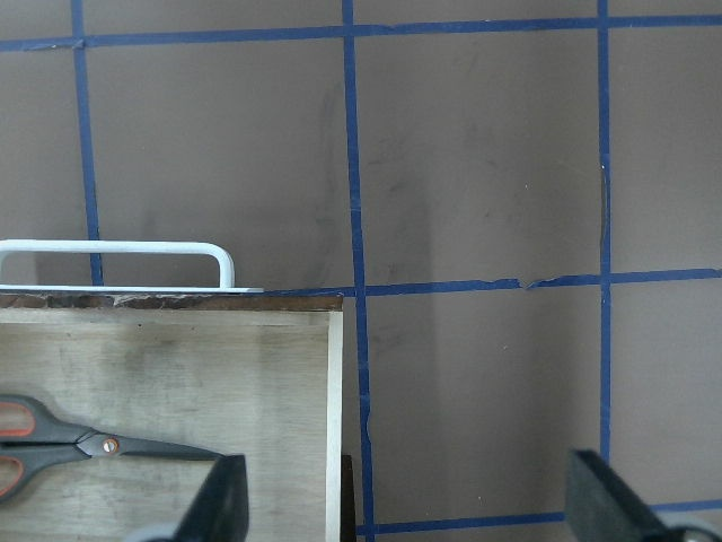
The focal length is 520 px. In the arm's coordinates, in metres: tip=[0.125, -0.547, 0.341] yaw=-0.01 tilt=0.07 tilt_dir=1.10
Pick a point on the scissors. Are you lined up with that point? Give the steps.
Scissors: pixel (36, 440)
Where the gripper would land: (366, 320)
Error right in the picture ≈ -0.236 m
Error up in the picture ≈ -0.061 m
Picture right, in the arm's axes = (cos(yaw), sin(yaw)) = (cos(-0.01), sin(-0.01)) = (1.000, -0.010)
Picture up, in the arm's axes = (-sin(yaw), cos(yaw)) = (0.010, 1.000)
Move = error right · picture right + error up · picture up = -0.236 · (1.000, -0.010) + (-0.061) · (0.010, 1.000) = (-0.237, -0.059) m
New position = tip + move = (0.125, -0.547) + (-0.237, -0.059) = (-0.112, -0.606) m
Distance to move = √((-0.237)² + (-0.059)²) = 0.244 m
Lined up (within 0.02 m)? 0.244 ≥ 0.02, so no
